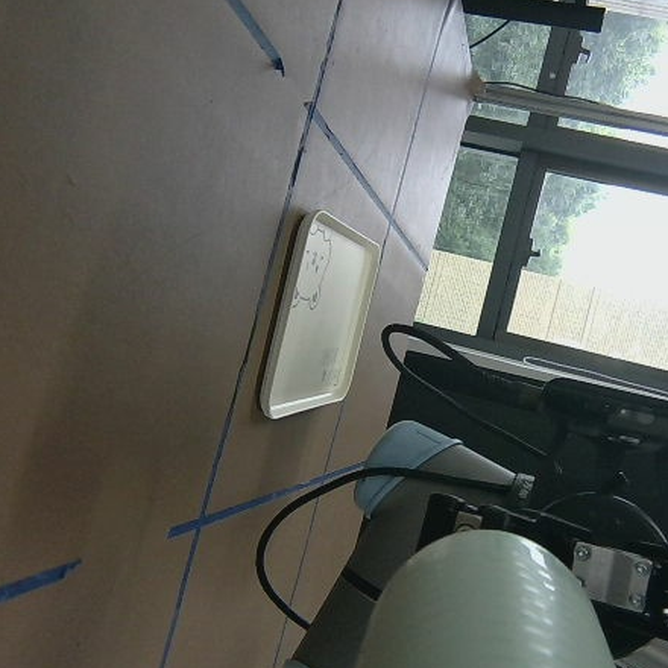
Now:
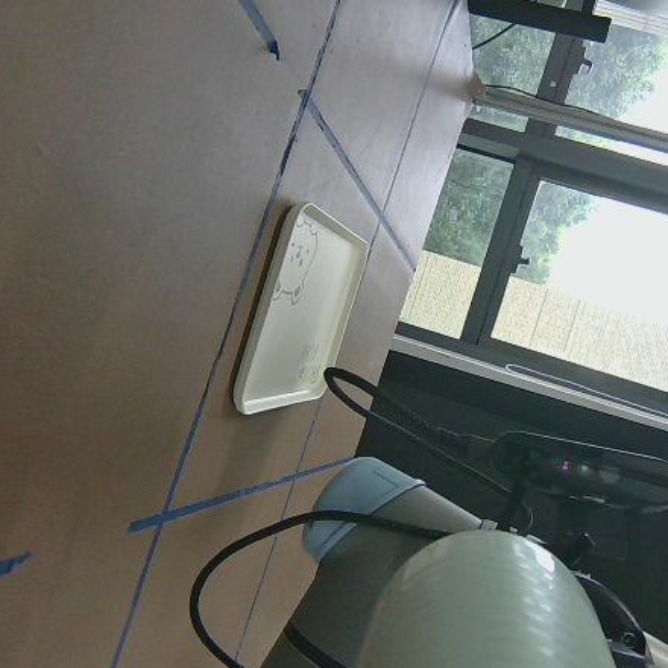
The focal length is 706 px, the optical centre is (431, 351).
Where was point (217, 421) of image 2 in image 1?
[247, 427]
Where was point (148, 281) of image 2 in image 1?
[174, 296]
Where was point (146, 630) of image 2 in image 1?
[191, 632]
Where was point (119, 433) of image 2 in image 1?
[156, 442]
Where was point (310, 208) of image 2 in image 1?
[322, 216]
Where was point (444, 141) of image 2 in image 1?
[447, 141]
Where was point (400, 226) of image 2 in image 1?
[409, 228]
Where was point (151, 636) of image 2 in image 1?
[195, 638]
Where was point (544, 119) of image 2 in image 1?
[545, 111]
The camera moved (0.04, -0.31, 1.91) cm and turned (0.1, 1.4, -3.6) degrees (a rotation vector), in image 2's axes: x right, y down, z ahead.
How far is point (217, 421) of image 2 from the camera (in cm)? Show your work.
In image 1: (247, 427)
Lens distortion: small
With the camera's turn undone = (247, 427) rotated by (-0.1, -1.4, 3.6) degrees = (224, 416)
Parallax in x = 224 - 217 = 7 px, too small to triangulate
Depth ≈ 67.3 cm
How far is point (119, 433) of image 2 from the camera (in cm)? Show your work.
In image 1: (156, 442)
Lens distortion: small
With the camera's turn undone = (156, 442) rotated by (-0.1, -1.4, 3.6) degrees = (131, 426)
Parallax in x = 131 - 119 = 12 px
Pixels from centre = 131 - 431 = -300 px
Depth = (focal length × move right - pixels from centre × move ahead) / parallax = (706 × 0.04 - (-300) × 1.91) / 12 = (28.24 - (-573)) / 12 = 601.24 / 12 = 50.1 cm
